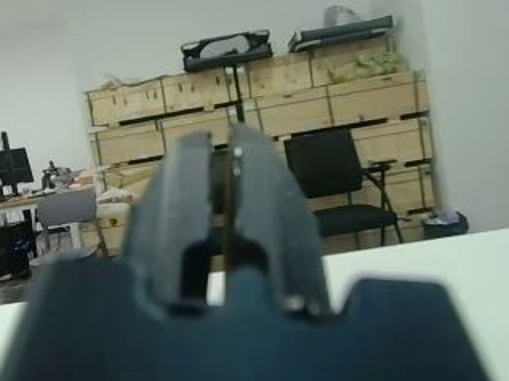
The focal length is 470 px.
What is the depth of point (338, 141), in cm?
319.8
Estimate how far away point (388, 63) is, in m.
3.400
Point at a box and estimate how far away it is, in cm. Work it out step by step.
Pixel: (301, 111)
Endpoints: (259, 118), (329, 107)
Size in the image = sqrt((329 - 259)^2 + (118 - 107)^2) = 71 px
Real size: about 51.4 cm
Depth = focal length * real size / size in the image = 470 * 51.4 / 71 = 340.3 cm
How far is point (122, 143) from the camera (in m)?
3.667
